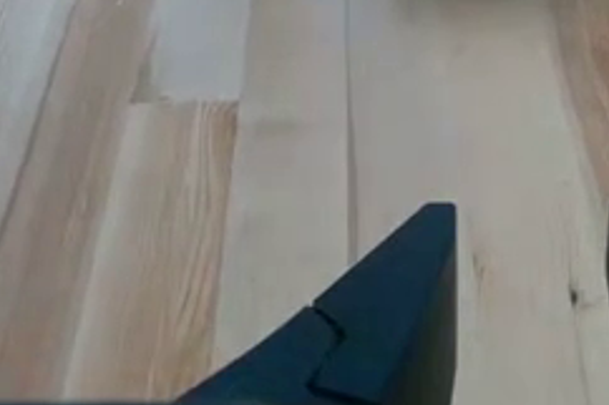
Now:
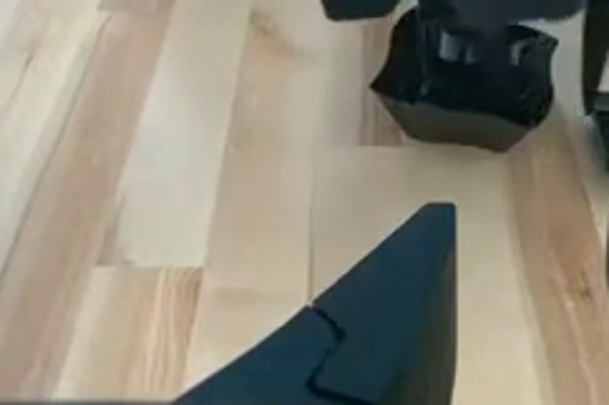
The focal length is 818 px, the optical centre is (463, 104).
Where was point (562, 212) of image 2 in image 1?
[606, 30]
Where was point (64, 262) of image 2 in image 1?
[99, 100]
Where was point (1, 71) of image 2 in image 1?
out of view
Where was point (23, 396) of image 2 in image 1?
[71, 226]
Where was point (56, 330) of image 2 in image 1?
[98, 164]
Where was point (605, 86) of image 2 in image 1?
out of view
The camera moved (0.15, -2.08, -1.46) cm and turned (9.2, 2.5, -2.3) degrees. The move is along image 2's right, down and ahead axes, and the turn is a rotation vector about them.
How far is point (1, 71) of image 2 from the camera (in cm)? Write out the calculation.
In image 1: out of view, so can't triangulate
Depth by eye ≈ 42.4 cm
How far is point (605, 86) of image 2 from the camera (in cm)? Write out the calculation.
In image 1: out of view, so can't triangulate
Depth by eye ≈ 48.1 cm
